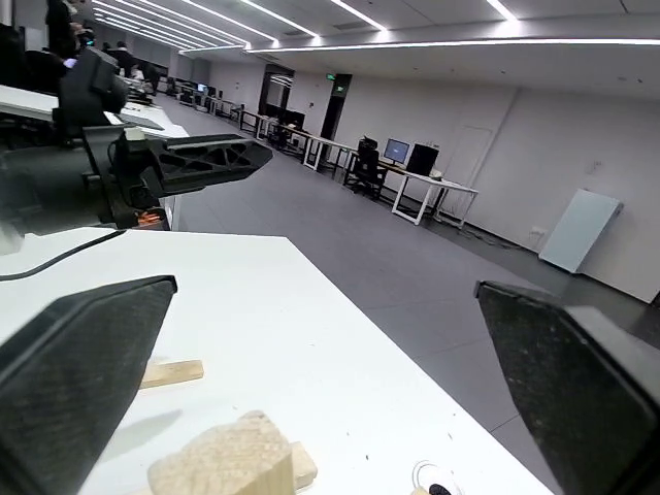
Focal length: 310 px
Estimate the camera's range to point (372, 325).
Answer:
Depth: 59.7 cm.
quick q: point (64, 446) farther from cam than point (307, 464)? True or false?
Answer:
False
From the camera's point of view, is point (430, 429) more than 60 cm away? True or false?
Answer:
False
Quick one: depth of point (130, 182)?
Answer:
It's about 18.2 cm away.
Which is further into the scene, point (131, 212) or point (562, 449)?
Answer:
The more distant is point (131, 212).
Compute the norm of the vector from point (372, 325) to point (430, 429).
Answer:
Around 21.9 cm.
